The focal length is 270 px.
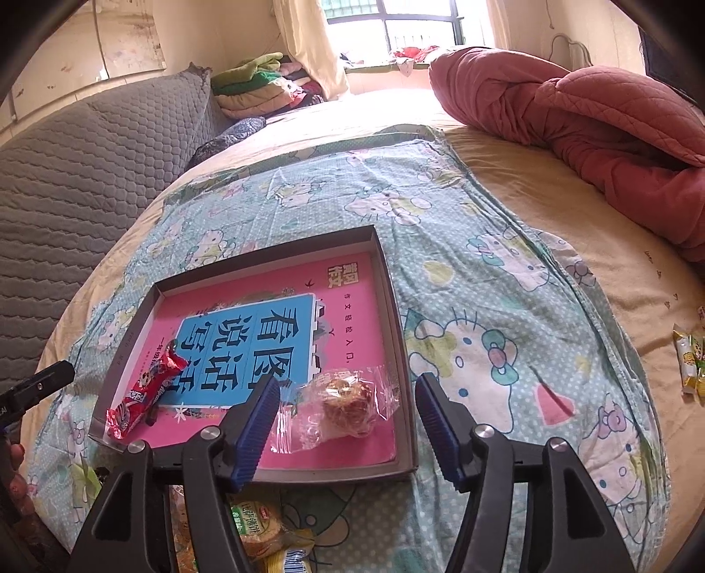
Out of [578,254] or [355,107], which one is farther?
[355,107]

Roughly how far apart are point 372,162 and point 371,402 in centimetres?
44.6

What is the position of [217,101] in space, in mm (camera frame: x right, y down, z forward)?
(-824, -1298, 1172)

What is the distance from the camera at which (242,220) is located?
0.406m

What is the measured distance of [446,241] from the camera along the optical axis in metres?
0.271

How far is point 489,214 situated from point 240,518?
38.3 centimetres

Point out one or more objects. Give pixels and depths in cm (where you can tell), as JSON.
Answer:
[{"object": "clear-wrapped pastry", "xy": [346, 403]}, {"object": "red lollipop packet", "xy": [148, 395], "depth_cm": 18.9}, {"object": "shallow grey box", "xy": [399, 335], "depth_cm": 17.6}, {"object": "red quilt", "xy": [573, 119]}, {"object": "grey padded headboard", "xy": [79, 176]}]

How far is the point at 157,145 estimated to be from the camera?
0.743 meters

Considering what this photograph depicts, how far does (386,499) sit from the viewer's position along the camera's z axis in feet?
0.426

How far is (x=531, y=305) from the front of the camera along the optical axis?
0.200 meters

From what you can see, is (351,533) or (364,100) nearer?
(351,533)

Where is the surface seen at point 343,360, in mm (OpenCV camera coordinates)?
(-4, 39, 199)

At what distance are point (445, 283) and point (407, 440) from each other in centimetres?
14.9

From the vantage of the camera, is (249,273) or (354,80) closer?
(249,273)

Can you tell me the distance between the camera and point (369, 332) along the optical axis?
212 millimetres

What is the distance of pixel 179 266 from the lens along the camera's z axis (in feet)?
1.199

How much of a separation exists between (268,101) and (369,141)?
1.313 metres

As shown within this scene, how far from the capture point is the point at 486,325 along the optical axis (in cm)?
20.1
